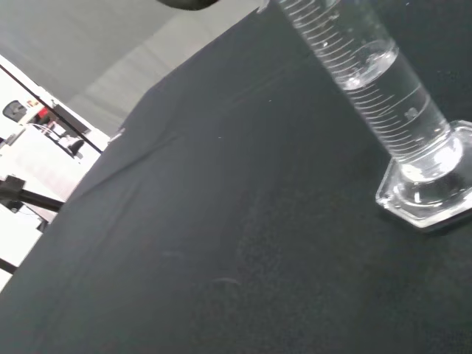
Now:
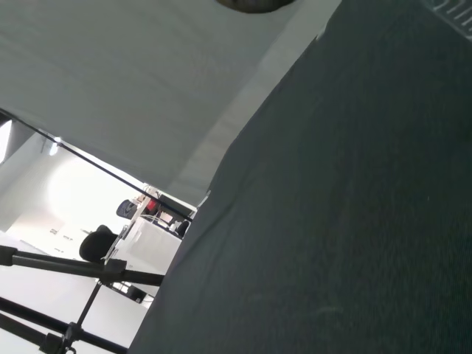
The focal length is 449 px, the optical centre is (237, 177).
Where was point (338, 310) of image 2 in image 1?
[237, 283]
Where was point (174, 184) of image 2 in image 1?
[78, 98]
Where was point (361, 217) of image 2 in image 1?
[268, 212]
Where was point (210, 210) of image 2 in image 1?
[123, 150]
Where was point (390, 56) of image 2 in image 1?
[319, 72]
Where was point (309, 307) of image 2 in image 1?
[213, 274]
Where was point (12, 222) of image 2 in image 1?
out of view
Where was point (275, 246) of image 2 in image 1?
[189, 212]
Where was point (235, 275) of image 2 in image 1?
[147, 227]
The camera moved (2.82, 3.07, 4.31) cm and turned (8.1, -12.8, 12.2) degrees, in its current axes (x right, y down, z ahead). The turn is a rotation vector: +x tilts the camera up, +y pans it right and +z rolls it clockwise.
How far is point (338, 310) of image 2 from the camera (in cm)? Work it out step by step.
Match in image 1: (237, 283)
Lens distortion: small
Corrected for the turn = (237, 283) rotated by (-8.1, 12.8, -12.2) degrees = (372, 343)
Parallax in x = 372 - 338 = 34 px
Pixels from centre = 372 - 237 = 135 px
Depth = (focal length * move right - pixels from centre * move ahead) / parallax = (449 * 2.82 - 135 * 4.31) / 34 = (1266.18 - 581.85) / 34 = 684.33 / 34 = 20.1 cm
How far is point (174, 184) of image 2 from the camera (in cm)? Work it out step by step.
Match in image 1: (78, 98)
Lens distortion: small
Corrected for the turn = (78, 98) rotated by (-8.1, 12.8, -12.2) degrees = (179, 187)
Parallax in x = 179 - 174 = 5 px, too small to triangulate
Depth by eye ~ 269.5 cm
